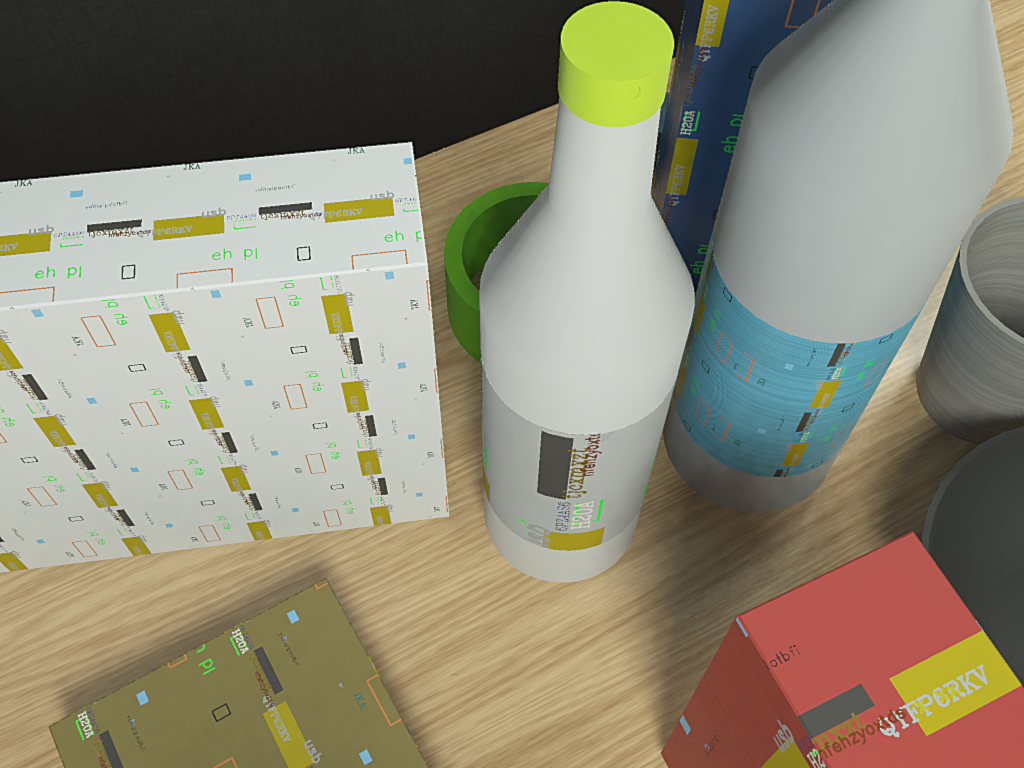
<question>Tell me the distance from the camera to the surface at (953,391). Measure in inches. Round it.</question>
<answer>22 in</answer>
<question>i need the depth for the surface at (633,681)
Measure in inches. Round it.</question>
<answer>20 in</answer>
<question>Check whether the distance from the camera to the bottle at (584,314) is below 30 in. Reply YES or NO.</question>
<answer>YES</answer>
